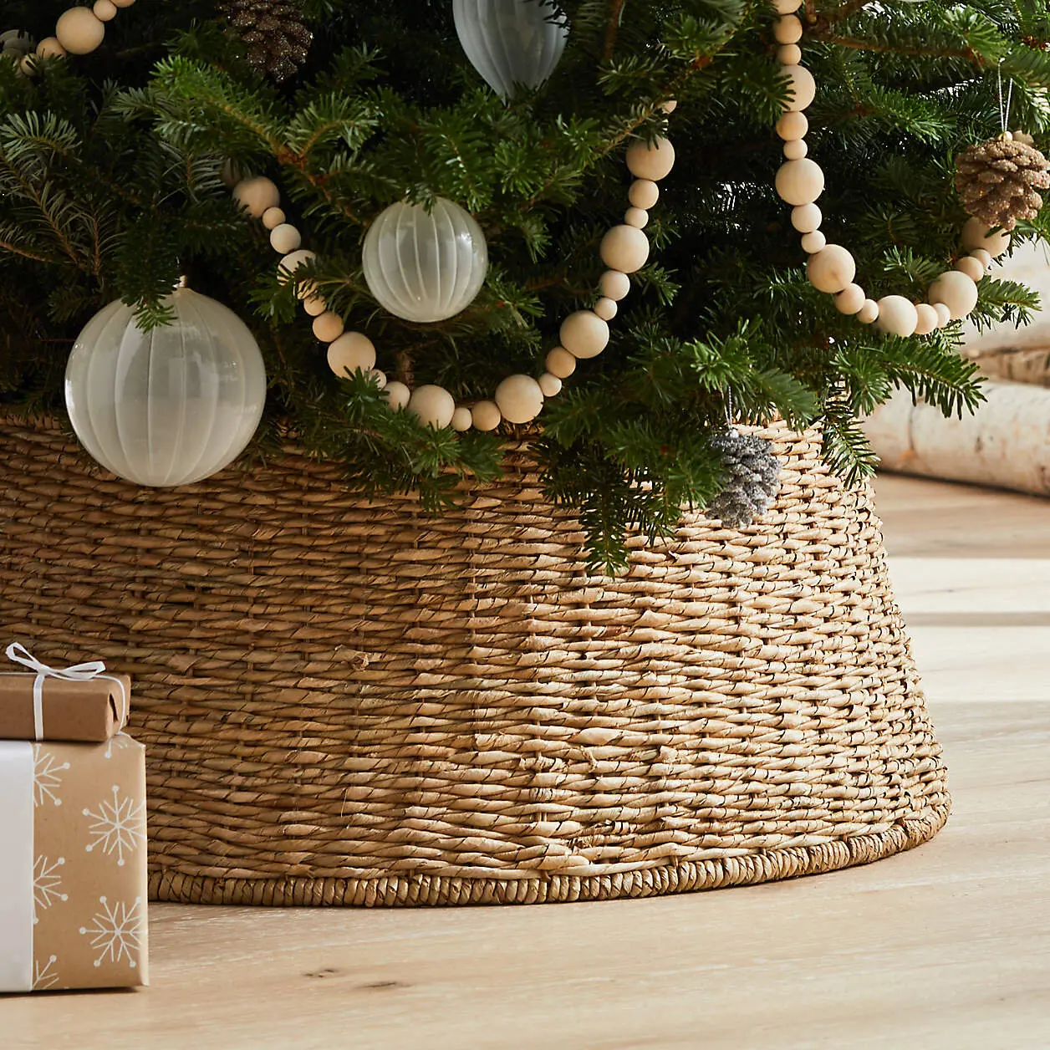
Prompt: What's nearer the camera in this picture, point (859, 312) or point (835, 487)? Return JSON.
Response: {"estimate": "point (859, 312)"}

Prompt: Camera-to-frosted glass ornament at (166, 390) range, in feet? Return JSON.
Response: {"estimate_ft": 4}

Prompt: depth from camera for the frosted silver pinecone at (745, 479)
Report lengths in feet. Return JSON.
Response: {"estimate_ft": 4}

Prompt: How far away does point (73, 703) sit from the point where this was shot, in feet? Return JSON.
Response: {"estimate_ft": 4}

Prompt: Estimate the distance between the camera and point (488, 527). Report lengths in feet. Return JSON.
Response: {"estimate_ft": 5}

